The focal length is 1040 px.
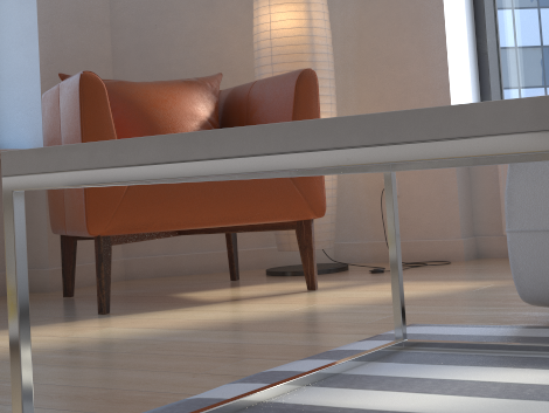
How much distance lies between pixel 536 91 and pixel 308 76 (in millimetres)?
1586

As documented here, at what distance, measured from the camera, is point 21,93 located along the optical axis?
14.5ft

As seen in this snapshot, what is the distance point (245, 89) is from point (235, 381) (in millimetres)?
2192

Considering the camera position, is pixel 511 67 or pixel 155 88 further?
pixel 511 67

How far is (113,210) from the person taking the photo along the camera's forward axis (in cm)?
338

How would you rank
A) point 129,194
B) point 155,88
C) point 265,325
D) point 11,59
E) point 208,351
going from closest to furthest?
point 208,351 → point 265,325 → point 129,194 → point 155,88 → point 11,59

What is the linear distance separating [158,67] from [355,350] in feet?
9.04

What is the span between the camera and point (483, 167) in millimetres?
4649

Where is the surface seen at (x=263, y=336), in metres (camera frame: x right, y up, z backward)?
(-0.03, -0.33, -2.68)

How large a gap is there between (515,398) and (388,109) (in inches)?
123

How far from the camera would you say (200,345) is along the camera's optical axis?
259 centimetres

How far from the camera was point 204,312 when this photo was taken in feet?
10.7

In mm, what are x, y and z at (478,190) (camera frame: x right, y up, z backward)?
(919, 75, -4668)

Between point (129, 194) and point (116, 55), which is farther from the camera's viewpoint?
point (116, 55)

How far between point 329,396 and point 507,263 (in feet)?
8.63

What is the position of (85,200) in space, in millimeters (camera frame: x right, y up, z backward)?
(-607, 20, -3355)

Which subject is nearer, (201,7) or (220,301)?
(220,301)

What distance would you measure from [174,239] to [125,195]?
4.60ft

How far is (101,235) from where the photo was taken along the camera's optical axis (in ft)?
11.1

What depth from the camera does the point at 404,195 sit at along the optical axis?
15.4 feet

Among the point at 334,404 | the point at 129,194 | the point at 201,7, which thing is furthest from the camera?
the point at 201,7

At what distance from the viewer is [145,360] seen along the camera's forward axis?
7.91 ft

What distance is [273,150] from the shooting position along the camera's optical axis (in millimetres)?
1126
